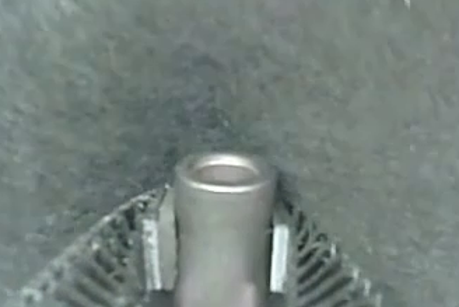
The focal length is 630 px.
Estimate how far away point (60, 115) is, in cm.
15.0
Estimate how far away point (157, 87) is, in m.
0.142
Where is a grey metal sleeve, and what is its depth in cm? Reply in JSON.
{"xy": [223, 189], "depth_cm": 11.7}
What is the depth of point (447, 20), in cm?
12.0
